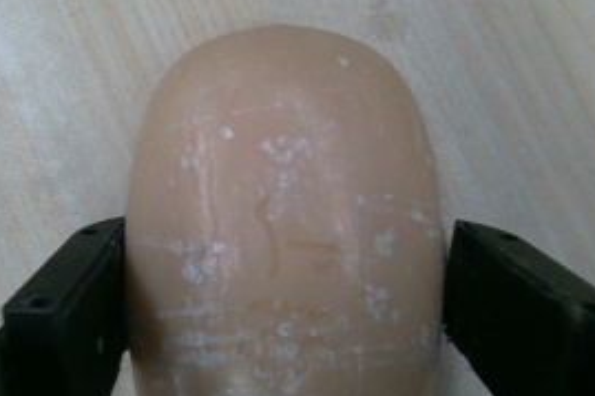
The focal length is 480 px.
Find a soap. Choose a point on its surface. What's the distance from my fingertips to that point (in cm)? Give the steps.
Where the fingertips would meet: at (280, 240), depth ≈ 11.2 cm
Soap: at (284, 228), depth ≈ 6.7 cm
Ahead = object depth - fingertip depth = 6.7 - 11.2 = -4.5 cm
Right of the fingertips ≈ -0.3 cm
Down from the fingertips ≈ -0.4 cm
Straight-line distance = √(ahead² + right² + down²) = √((-4.5)² + (-0.3)² + (-0.4)²) = 4.5 cm
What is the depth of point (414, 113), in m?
0.08
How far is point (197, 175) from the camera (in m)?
0.07
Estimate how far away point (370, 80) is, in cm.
7.3
